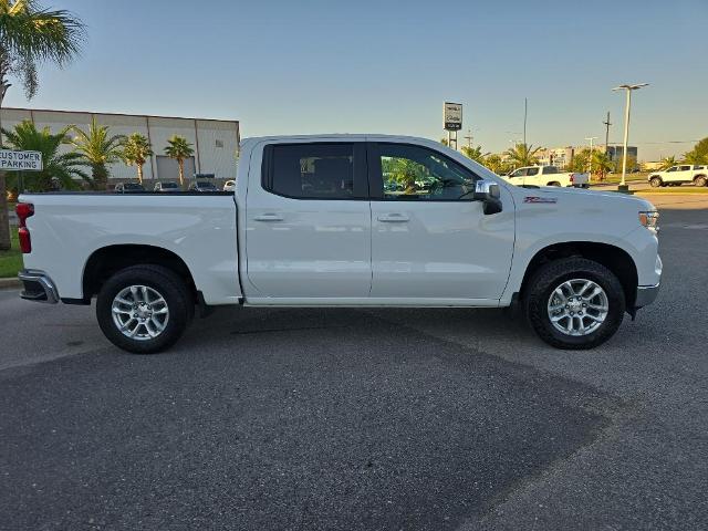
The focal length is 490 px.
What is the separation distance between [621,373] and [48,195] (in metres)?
5.21

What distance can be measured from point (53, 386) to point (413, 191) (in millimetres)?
3406

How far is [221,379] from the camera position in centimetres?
403

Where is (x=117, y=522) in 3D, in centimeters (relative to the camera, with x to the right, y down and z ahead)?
(-112, 122, 235)

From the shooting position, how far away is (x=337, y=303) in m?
4.61

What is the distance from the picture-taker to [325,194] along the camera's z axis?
4457mm

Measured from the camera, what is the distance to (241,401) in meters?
3.63

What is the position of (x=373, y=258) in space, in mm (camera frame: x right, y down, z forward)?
(174, -65, 4438)

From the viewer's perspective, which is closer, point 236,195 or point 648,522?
point 648,522

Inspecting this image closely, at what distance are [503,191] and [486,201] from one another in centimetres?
25

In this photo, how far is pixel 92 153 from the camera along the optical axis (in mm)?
33094

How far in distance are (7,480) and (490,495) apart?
259cm

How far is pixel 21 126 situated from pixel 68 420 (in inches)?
1007

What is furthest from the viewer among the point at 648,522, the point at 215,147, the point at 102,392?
the point at 215,147

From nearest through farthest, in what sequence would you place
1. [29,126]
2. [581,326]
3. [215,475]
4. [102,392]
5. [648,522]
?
1. [648,522]
2. [215,475]
3. [102,392]
4. [581,326]
5. [29,126]

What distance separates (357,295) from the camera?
455cm

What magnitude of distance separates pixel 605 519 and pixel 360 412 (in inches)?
63.1

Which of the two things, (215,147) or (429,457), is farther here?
(215,147)

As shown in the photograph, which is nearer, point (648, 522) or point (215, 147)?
point (648, 522)

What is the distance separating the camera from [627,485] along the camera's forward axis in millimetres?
2586

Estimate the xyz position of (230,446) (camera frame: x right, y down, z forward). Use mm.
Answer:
(-753, 1104, 3018)

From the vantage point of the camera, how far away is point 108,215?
4.41m

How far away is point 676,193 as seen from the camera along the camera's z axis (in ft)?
108
